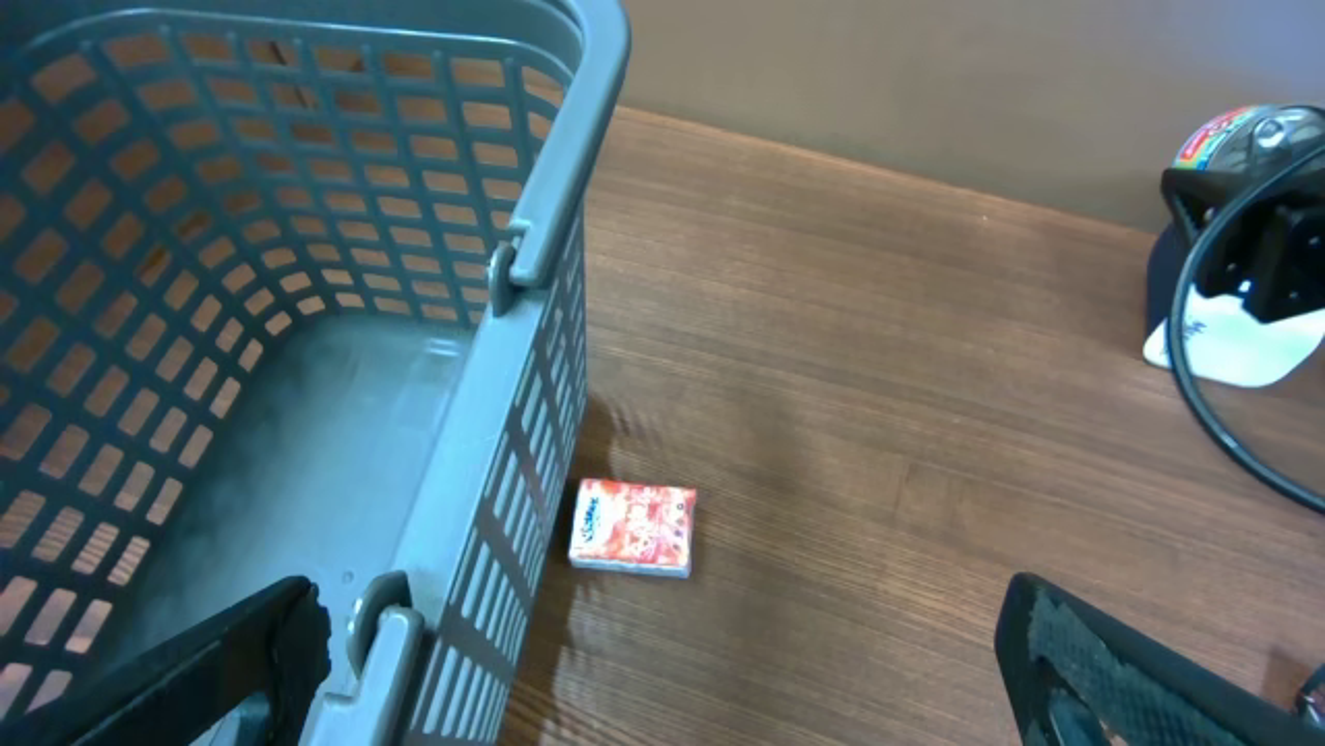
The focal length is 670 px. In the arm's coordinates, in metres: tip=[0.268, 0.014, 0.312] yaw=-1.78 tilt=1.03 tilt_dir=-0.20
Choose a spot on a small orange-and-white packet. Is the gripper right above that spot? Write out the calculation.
Small orange-and-white packet: pixel (634, 527)
Spot straight below the gripper: below the image
Error right in the image ~ -0.020 m
Error up in the image ~ 0.119 m
Image right, in the arm's axes = (cos(yaw), sin(yaw)) = (cos(-1.78), sin(-1.78)) = (-0.208, -0.978)
Image up, in the arm's axes = (-sin(yaw), cos(yaw)) = (0.978, -0.208)
Move = error right * image right + error up * image up = -0.020 * (-0.208, -0.978) + 0.119 * (0.978, -0.208) = (0.121, -0.005) m
New position = tip + move = (0.268, 0.014) + (0.121, -0.005) = (0.389, 0.009) m
Distance to move = sqrt(0.121**2 + (-0.005)**2) = 0.121 m
Lined up (within 0.02 m)? 0.121 >= 0.02, so no
